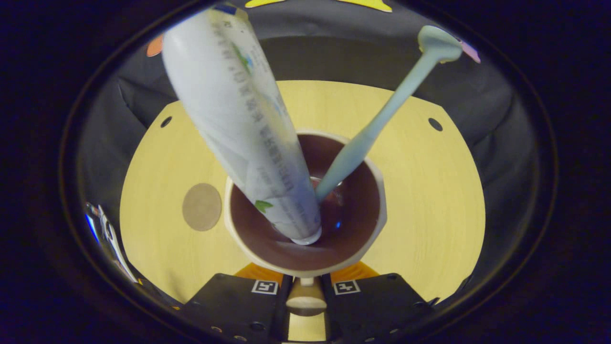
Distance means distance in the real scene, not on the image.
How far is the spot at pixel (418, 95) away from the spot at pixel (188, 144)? roughly 60.5 centimetres
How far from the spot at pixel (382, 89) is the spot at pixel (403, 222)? roughly 35.6 centimetres
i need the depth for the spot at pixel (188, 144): roughly 23.2 centimetres
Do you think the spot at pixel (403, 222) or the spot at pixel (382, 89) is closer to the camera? the spot at pixel (403, 222)
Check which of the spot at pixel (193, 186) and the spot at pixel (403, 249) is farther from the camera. the spot at pixel (193, 186)
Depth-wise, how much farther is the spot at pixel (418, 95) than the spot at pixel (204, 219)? roughly 12.1 centimetres
